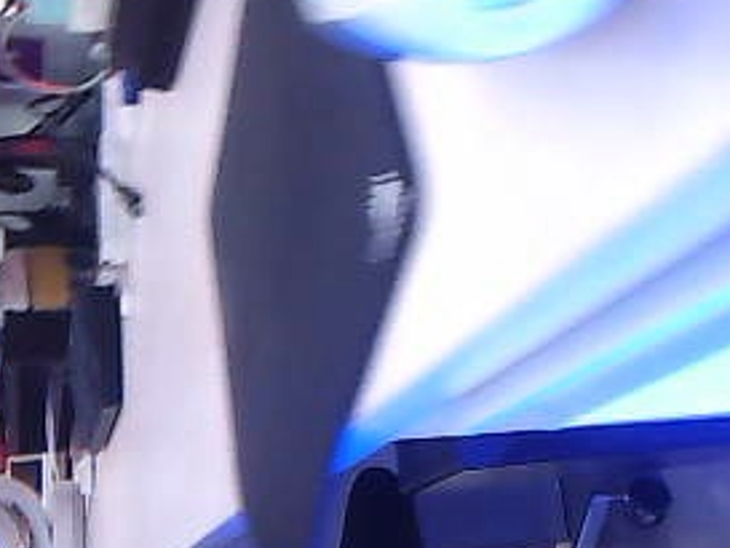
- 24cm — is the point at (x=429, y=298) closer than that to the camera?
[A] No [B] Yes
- A
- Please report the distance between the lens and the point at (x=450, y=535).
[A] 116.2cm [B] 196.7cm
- B
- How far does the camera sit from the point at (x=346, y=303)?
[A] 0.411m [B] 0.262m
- A
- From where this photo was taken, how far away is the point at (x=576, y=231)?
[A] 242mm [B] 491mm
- A
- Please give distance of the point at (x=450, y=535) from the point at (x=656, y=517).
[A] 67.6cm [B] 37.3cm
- B
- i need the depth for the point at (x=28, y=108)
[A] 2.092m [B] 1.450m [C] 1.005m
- B
